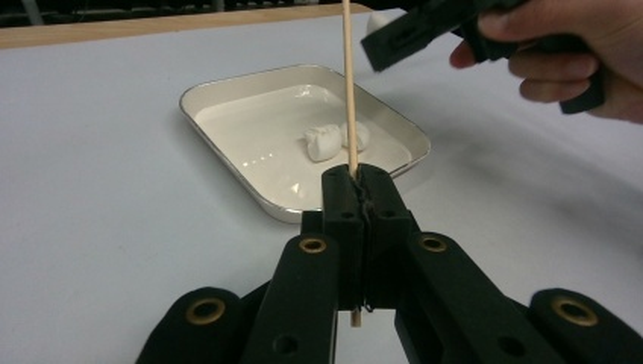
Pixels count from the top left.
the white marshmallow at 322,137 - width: 1 inch
